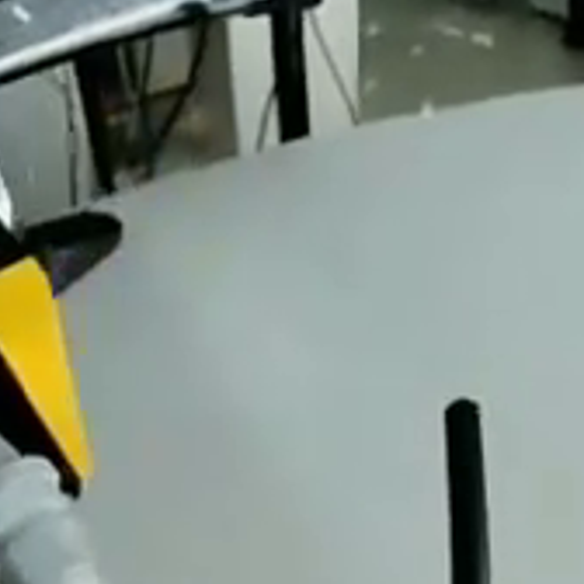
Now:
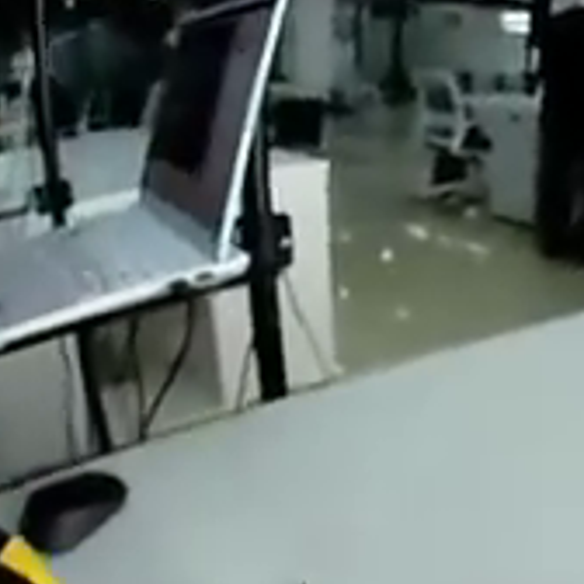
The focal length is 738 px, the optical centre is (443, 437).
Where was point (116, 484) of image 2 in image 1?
[114, 222]
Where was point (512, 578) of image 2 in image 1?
[572, 330]
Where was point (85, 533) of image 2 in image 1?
[78, 271]
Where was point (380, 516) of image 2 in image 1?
[418, 257]
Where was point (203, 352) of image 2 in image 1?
[222, 134]
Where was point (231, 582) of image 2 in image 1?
[241, 324]
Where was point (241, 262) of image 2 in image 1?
out of view
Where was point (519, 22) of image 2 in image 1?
out of view
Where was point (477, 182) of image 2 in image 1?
out of view
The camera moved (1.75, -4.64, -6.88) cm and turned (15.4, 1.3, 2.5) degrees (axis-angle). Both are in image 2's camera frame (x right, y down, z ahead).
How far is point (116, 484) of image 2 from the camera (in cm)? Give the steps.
Match in image 1: (114, 222)
Lens distortion: too large to triangulate
Depth ≈ 53.7 cm
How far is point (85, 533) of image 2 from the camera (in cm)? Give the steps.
Match in image 1: (78, 271)
Lens distortion: too large to triangulate
Depth ≈ 50.4 cm
